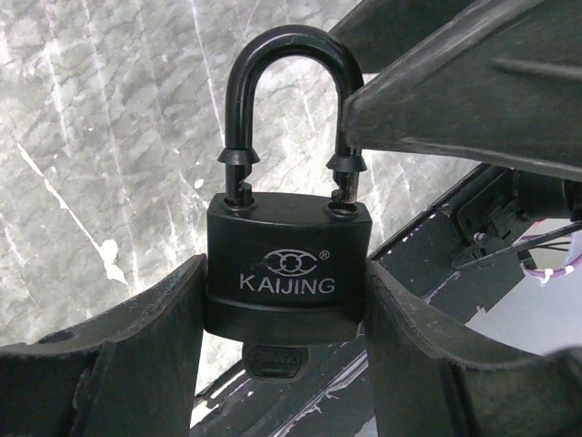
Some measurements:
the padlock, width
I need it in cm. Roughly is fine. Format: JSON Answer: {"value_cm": 4}
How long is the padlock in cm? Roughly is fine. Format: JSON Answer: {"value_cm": 9}
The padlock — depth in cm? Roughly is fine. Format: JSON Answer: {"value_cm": 12}
